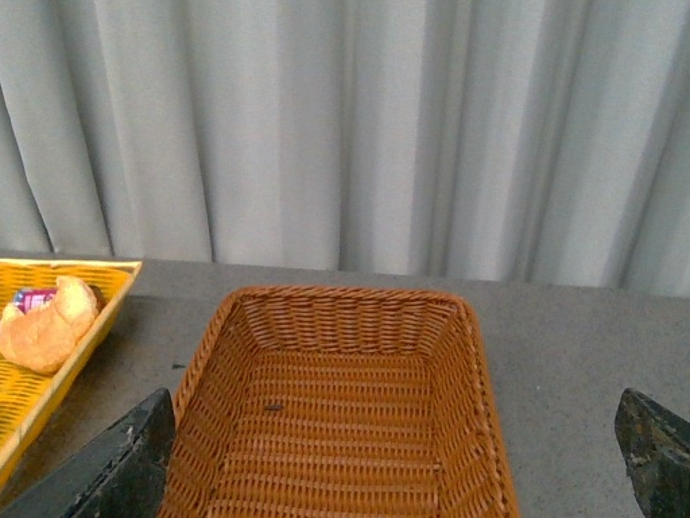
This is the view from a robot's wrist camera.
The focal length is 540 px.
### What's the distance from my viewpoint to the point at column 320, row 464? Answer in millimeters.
About 412 millimeters.

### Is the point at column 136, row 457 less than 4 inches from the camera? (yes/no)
Yes.

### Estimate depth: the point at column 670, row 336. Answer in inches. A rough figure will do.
About 23 inches.

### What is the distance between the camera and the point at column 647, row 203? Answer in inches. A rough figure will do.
About 26 inches.

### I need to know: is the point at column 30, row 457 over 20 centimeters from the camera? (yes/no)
Yes.

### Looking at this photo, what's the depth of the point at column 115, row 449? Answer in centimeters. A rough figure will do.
About 8 centimeters.

